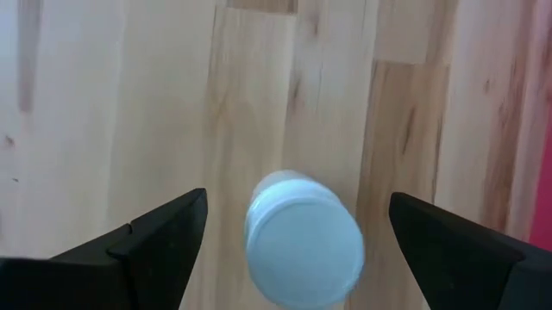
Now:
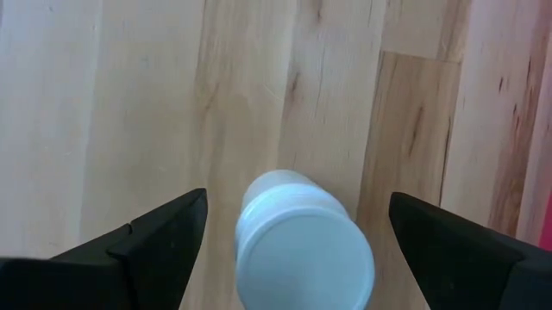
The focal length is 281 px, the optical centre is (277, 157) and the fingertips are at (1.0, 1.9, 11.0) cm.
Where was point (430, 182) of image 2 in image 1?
[424, 177]
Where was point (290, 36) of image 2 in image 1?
[290, 48]
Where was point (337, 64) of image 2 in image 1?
[334, 72]
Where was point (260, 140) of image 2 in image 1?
[266, 143]
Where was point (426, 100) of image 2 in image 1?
[417, 102]
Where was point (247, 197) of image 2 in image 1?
[254, 194]
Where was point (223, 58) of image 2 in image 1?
[231, 68]
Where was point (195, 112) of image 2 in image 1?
[207, 117]
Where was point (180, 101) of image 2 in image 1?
[193, 107]
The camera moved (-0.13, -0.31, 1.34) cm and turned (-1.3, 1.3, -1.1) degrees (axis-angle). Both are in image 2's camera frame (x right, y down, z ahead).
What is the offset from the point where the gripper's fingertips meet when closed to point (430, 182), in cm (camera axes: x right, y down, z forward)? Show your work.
In image 1: (424, 177)
Lens distortion: small
Without the rotation = (424, 177) rotated by (1.3, -1.3, 1.1) degrees = (415, 173)
Shift in x = 415 - 430 = -15 px
Pixels from centre = 415 - 277 = 138 px
Depth = (focal length * move right - pixels from centre * move ahead) / shift = (281 * (-0.13) - 138 * 1.34) / (-15) = (-36.53 - 184.92) / (-15) = -221.45 / (-15) = 14.8 cm
Right of the camera = (x - centre x) * depth / focal length = (430 - 277) * 14.8 / 281 = 8.1 cm
Down from the camera = (y - centre y) * depth / focal length = (182 - 157) * 14.8 / 281 = 1.3 cm
From the fingertips = (right, down, depth) - fingertips = (8.1, 1.3, 14.8) - (1.0, 1.9, 11.0) = (7.1, -0.6, 3.8) cm
Between the fingers? no
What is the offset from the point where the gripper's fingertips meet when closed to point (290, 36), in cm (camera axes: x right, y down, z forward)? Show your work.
In image 1: (290, 48)
Lens distortion: small
Without the rotation = (290, 48) rotated by (1.3, -1.3, 1.1) degrees = (286, 41)
Shift in y = 41 - 36 = 5 px, too small to triangulate
Estimated depth ~ 13.5 cm
Right of the camera = (x - centre x) * depth / focal length = (290 - 277) * 13.5 / 281 = 0.6 cm
Down from the camera = (y - centre y) * depth / focal length = (36 - 157) * 13.5 / 281 = -5.8 cm
From the fingertips = (right, down, depth) - fingertips = (0.6, -5.8, 13.5) - (1.0, 1.9, 11.0) = (-0.4, -7.7, 2.5) cm
Between the fingers? no
